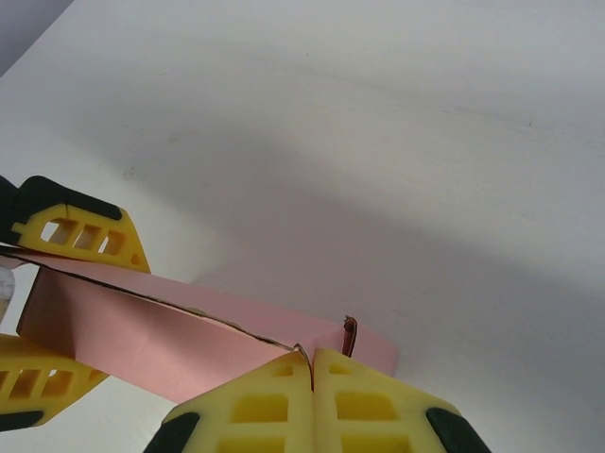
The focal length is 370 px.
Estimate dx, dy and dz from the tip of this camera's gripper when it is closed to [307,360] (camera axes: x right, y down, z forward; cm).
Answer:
(0.0, -0.5, -1.0)

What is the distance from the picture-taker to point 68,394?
5.76 inches

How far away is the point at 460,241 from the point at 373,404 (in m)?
0.16

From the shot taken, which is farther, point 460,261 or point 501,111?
point 501,111

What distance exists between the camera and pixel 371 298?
21.6cm

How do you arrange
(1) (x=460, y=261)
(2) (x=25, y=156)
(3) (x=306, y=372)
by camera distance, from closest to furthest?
(3) (x=306, y=372), (1) (x=460, y=261), (2) (x=25, y=156)

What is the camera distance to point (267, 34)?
1.143 ft

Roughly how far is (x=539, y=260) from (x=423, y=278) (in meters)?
0.06

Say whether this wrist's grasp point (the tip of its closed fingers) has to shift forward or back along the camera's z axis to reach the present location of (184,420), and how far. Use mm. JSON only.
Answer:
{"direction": "back", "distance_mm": 31}

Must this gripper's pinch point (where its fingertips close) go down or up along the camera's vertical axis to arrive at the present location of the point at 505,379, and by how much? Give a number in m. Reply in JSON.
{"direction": "down", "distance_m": 0.040}

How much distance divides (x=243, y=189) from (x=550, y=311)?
20.8 cm

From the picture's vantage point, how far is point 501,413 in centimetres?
17.4

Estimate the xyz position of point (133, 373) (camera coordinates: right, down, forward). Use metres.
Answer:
(-0.061, 0.053, 0.131)

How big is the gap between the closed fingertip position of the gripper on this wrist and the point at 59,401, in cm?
11.4

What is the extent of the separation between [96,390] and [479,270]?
0.26 meters

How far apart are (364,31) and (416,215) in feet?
0.58

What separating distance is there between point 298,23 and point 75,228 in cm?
28.3

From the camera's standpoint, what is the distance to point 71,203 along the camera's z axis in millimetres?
148

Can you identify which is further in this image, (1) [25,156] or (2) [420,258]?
(1) [25,156]

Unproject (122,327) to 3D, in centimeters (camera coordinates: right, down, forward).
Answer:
(-6.5, 3.7, 13.1)

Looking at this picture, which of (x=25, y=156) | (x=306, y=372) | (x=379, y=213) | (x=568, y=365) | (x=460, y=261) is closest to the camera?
(x=306, y=372)

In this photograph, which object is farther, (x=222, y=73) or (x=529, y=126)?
(x=222, y=73)

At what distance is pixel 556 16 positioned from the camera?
0.26 meters

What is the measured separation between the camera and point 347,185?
253 millimetres

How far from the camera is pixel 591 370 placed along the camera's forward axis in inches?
6.72

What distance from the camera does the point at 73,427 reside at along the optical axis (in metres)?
0.24

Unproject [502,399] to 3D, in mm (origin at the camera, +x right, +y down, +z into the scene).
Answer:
(96, 84, 177)
